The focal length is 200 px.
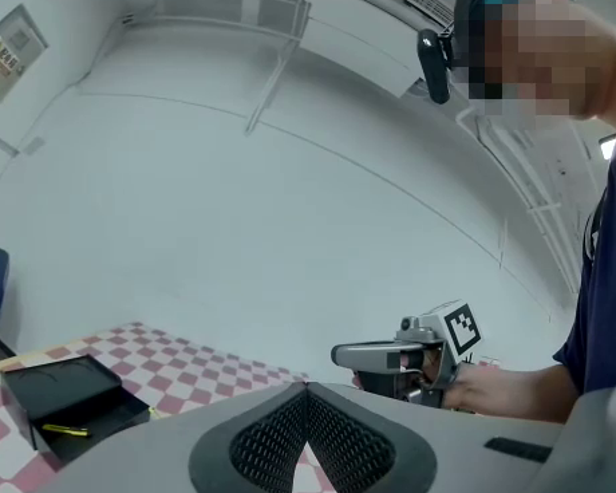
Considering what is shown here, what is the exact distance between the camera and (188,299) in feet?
3.056

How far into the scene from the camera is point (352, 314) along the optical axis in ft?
3.731

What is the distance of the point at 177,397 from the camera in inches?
16.69

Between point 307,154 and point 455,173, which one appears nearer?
point 307,154

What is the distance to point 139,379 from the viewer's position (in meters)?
0.419

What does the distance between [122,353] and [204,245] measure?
0.635 m

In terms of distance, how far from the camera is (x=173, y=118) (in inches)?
43.02

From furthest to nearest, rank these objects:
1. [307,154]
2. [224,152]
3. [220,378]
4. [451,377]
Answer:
[307,154]
[224,152]
[220,378]
[451,377]

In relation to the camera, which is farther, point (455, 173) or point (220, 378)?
point (455, 173)

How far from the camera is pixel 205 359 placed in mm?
753

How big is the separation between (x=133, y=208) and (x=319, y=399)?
52.91 inches

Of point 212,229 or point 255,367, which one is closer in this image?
point 255,367

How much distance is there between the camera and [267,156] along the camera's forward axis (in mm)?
1189

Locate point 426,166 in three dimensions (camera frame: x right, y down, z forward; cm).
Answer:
(97.3, -68.8, 153.5)

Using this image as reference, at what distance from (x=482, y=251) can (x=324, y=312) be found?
5.482 feet

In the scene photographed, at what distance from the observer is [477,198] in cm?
168.5

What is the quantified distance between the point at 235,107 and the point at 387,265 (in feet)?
4.735

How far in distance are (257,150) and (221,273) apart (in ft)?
2.494

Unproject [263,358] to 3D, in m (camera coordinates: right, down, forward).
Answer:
(-0.245, 0.599, 0.967)

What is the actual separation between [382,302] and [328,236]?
0.536 m

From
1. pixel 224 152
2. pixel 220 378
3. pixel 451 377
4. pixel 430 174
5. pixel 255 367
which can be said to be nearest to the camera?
pixel 451 377

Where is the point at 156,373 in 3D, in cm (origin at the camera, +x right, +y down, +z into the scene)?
(-51.6, 40.5, 49.4)

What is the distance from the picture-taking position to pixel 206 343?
91.1cm
